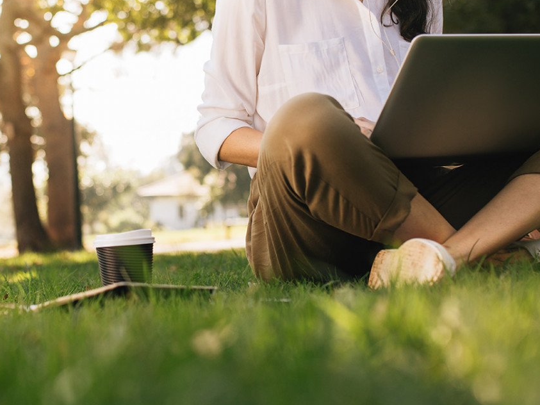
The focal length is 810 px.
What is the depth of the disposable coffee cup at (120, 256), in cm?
365.6
